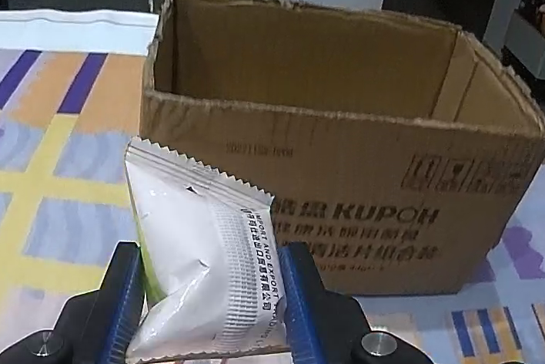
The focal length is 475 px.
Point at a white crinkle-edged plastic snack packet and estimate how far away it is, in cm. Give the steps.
Position in the image: (205, 250)
Edges: (141, 250), (276, 248)
Span in pixels = √((276 - 141)² + (250 - 248)²) = 135 px
Actual span ≈ 3.1 cm
Depth = focal length · actual span / span in pixels = 475 · 3.1 / 135 = 10.9 cm
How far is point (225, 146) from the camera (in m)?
0.223
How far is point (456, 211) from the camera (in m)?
0.245
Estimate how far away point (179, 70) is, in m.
0.359
